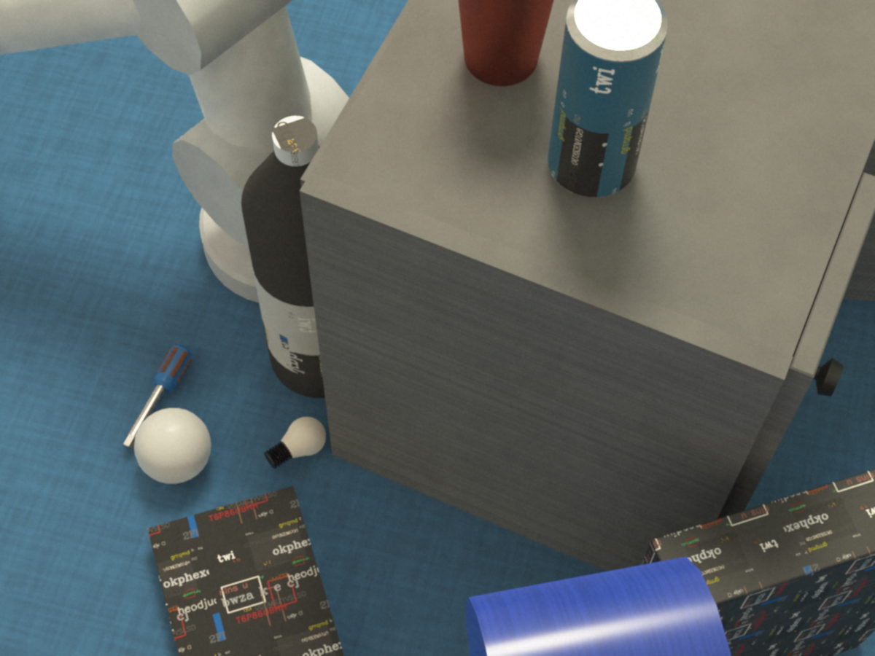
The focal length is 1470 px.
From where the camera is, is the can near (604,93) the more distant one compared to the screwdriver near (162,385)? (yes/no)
No.

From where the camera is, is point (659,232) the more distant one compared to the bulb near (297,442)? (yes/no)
No.

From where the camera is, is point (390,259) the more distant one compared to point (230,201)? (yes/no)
No.

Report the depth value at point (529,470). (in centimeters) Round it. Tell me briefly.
Its depth is about 106 centimeters.

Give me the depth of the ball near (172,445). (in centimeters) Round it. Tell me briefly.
It's 115 centimeters away.

